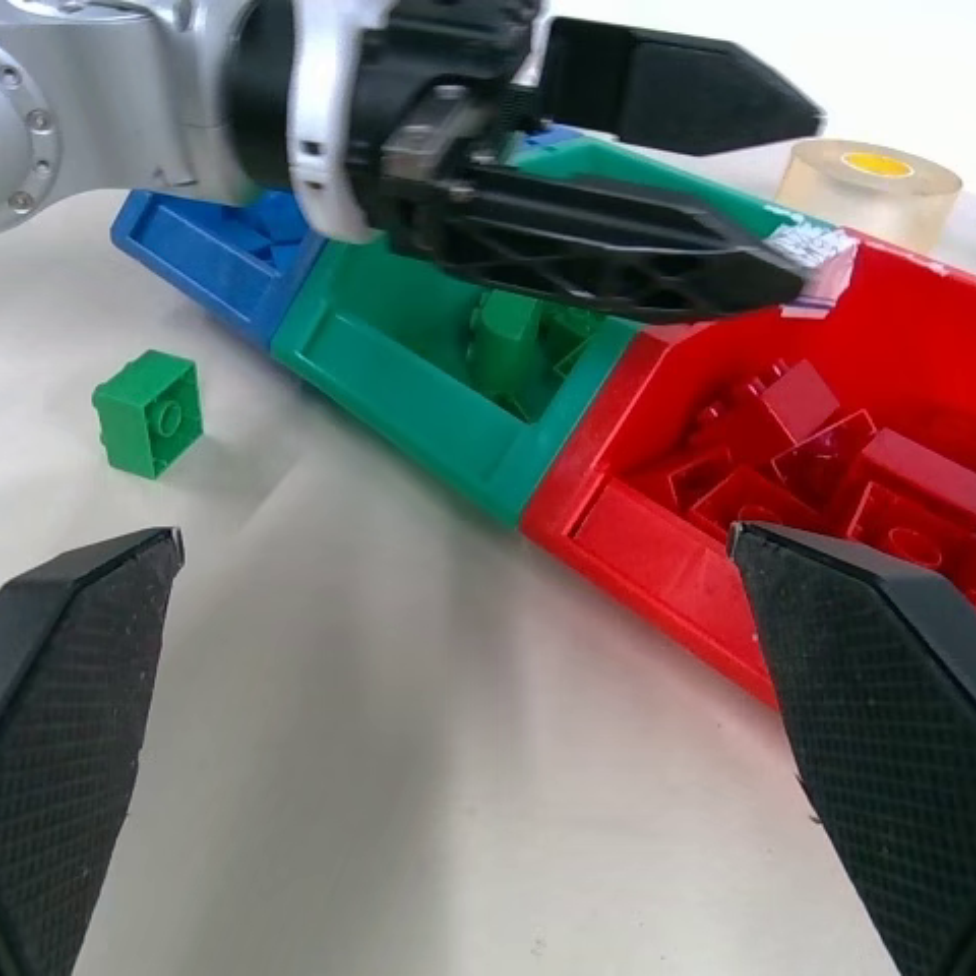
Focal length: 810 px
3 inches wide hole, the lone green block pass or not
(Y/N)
Y
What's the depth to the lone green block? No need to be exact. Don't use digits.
Ten inches
